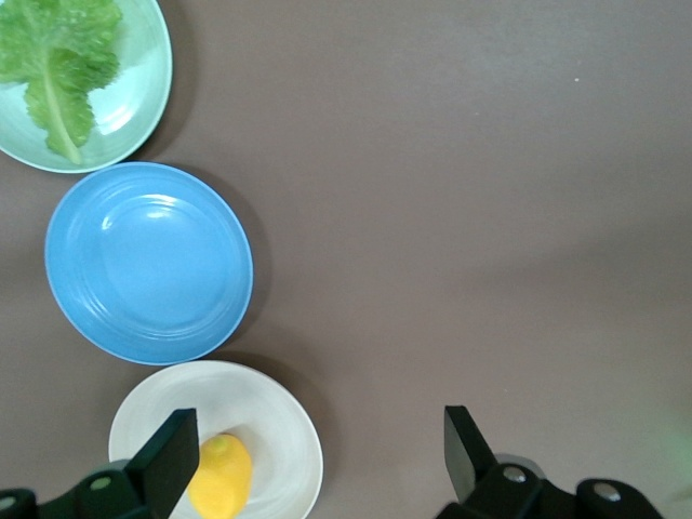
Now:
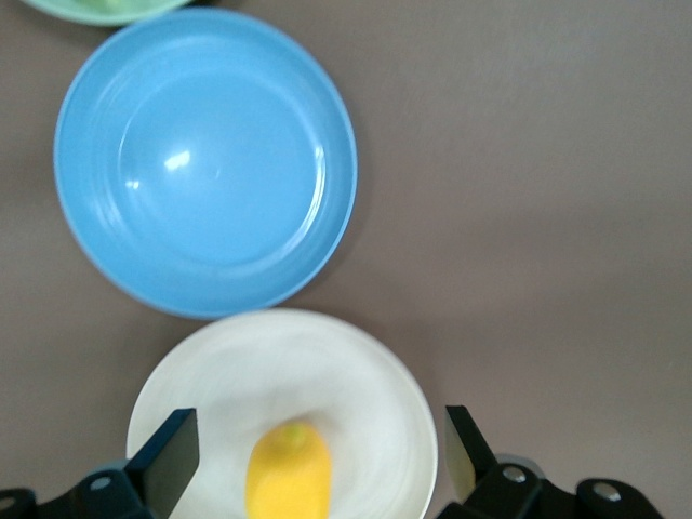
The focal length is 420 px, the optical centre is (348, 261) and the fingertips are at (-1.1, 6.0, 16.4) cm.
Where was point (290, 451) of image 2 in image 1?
[215, 456]
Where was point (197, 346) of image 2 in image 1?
[154, 382]
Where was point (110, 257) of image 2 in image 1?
[88, 324]
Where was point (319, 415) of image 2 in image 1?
[243, 429]
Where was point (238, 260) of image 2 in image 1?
[180, 322]
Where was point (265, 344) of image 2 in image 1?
[203, 379]
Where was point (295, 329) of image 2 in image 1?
[223, 369]
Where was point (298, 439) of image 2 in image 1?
[222, 447]
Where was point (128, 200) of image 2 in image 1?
[98, 283]
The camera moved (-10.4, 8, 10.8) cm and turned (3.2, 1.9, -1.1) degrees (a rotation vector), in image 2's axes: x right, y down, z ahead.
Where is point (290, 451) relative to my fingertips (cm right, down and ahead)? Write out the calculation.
Match in image 1: (215, 456)
Lens distortion: small
With the camera's turn undone = (215, 456) rotated by (-3.2, -1.9, 1.1) degrees = (191, 485)
Parallax in x = 191 - 290 = -99 px
Pixels from centre = 191 - 348 = -157 px
Depth = (focal length * move right - pixels from centre * move ahead) / parallax = (420 * (-10.4) - (-157) * 10.8) / (-99) = (-4368 - (-1695.6)) / (-99) = -2672.4 / (-99) = 27.0 cm
Right of the camera = (x - centre x) * depth / focal length = (290 - 348) * 27.0 / 420 = -3.7 cm
Down from the camera = (y - centre y) * depth / focal length = (451 - 261) * 27.0 / 420 = 12.2 cm
Offset = (right, down, depth) - fingertips = (-3.7, 12.2, 27.0) - (-1.1, 6.0, 16.4) = (-2.6, 6.2, 10.6) cm
Between the fingers? no
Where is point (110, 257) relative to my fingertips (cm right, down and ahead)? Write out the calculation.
Match in image 1: (88, 324)
Lens distortion: small
With the camera's turn undone = (88, 324) rotated by (-3.2, -1.9, 1.1) degrees = (64, 345)
Parallax in y = 345 - 257 = 88 px
Pixels from centre = 345 - 261 = 84 px
Depth = (focal length * move down - pixels from centre * move ahead) / parallax = (420 * 8 - 84 * 10.8) / 88 = (3360 - 907.2) / 88 = 2452.8 / 88 = 27.9 cm
Right of the camera: about -16.0 cm
Down from the camera: about -0.2 cm
Offset = (right, down, depth) - fingertips = (-16.0, -0.2, 27.9) - (-1.1, 6.0, 16.4) = (-14.9, -6.2, 11.5) cm
Between the fingers? no
